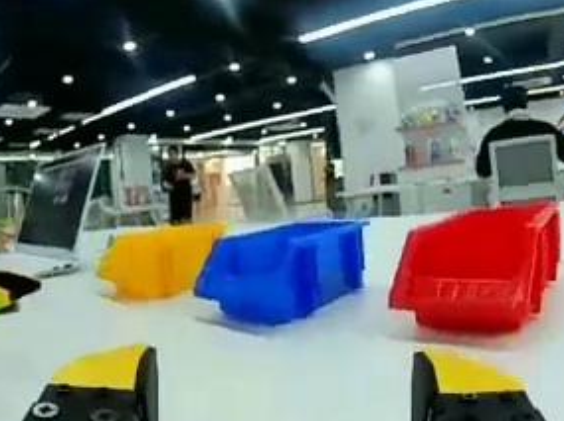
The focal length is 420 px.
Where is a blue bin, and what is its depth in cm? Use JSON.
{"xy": [303, 273], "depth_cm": 37.4}
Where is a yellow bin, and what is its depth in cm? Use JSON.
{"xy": [153, 263], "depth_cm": 49.2}
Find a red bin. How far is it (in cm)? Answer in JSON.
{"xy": [479, 267], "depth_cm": 38.7}
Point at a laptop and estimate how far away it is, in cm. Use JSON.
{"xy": [62, 192], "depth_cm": 81.9}
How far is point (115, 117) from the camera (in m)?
5.423
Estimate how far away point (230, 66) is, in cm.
508.3
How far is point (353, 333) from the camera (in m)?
0.322
